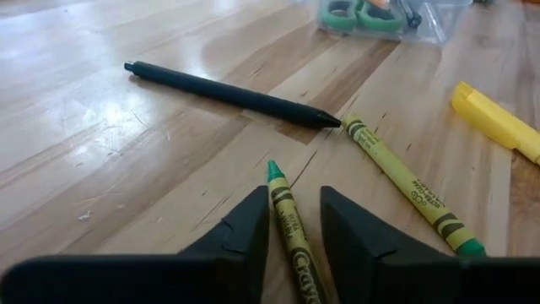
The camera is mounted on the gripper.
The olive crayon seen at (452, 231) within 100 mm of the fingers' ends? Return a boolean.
True
